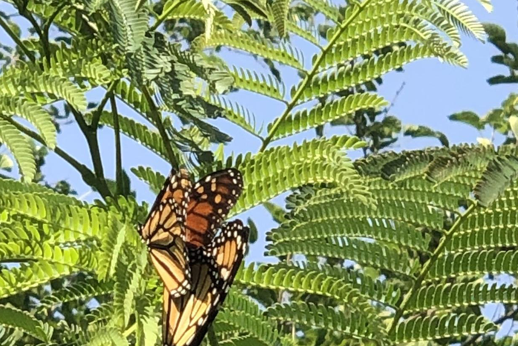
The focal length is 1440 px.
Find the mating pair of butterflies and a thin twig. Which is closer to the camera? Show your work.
Mating pair of butterflies: at (193, 258), depth ≈ 61.7 cm
Thin twig: at (117, 149), depth ≈ 71.4 cm
Depths: 61.7 < 71.4
Closer: mating pair of butterflies
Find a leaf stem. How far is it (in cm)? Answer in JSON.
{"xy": [408, 298], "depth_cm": 68.2}
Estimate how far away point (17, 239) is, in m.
0.574
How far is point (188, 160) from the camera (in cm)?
68.1
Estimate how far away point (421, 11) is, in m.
0.654
